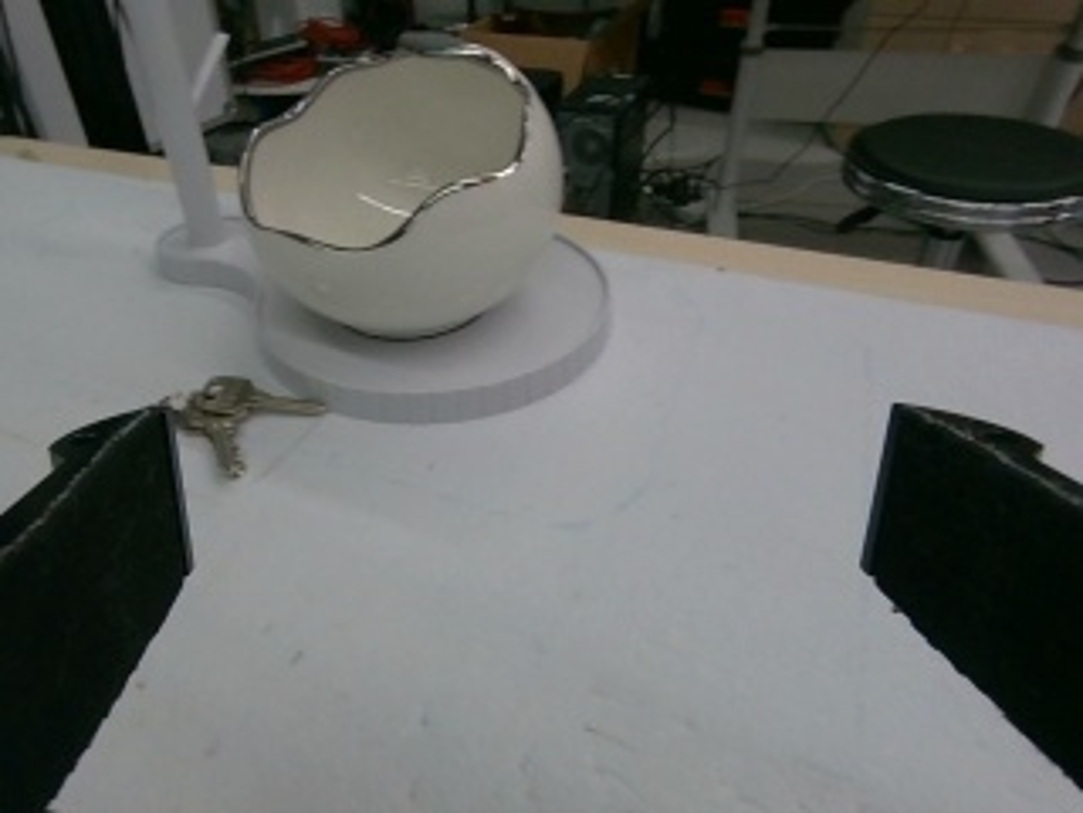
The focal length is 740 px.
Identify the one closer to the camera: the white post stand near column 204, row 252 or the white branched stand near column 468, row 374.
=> white branched stand
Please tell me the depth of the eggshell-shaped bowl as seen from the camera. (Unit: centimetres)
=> 35.7
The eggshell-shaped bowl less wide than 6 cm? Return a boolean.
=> false
